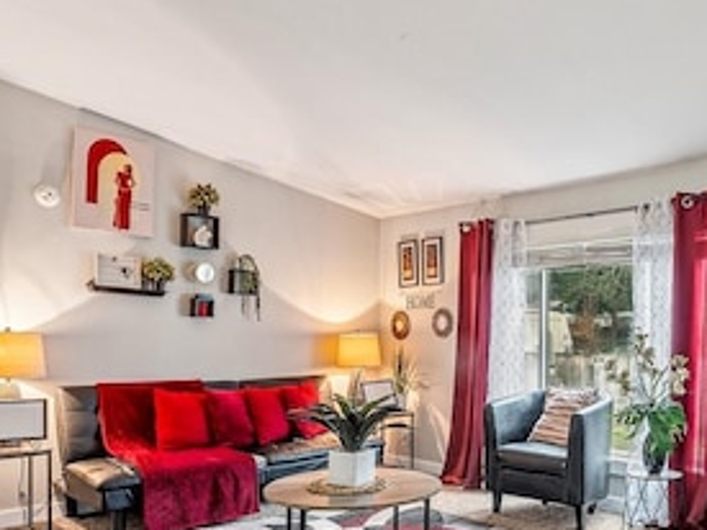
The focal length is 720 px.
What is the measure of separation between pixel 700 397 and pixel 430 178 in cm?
238

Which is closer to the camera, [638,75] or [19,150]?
[638,75]

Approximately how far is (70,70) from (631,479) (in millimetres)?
3952

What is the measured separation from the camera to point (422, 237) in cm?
597

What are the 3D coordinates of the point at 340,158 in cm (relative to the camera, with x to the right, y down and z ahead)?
(-4, -70, 508)

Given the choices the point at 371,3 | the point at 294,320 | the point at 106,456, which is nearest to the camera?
the point at 371,3

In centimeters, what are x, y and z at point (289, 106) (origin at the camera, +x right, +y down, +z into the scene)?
(-32, -88, 439)

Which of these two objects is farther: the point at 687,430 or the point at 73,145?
the point at 73,145

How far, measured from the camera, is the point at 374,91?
12.8 feet

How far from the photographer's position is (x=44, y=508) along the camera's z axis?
4.82 m

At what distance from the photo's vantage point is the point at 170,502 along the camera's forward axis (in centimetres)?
417

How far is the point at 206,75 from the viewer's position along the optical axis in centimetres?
422

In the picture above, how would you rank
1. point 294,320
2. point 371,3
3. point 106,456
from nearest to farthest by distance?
point 371,3, point 106,456, point 294,320

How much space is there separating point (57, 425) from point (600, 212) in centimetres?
367

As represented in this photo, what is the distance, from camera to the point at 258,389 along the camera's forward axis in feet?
17.0

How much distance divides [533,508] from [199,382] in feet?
8.01

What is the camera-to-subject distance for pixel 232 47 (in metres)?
3.83

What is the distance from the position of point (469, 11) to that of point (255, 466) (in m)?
2.91

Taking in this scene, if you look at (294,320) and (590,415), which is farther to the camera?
(294,320)

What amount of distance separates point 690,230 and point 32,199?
4003 millimetres

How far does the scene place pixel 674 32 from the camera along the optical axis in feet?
9.14

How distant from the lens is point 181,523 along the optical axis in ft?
13.8

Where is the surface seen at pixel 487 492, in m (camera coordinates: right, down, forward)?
(0.96, 1.63, 4.92)
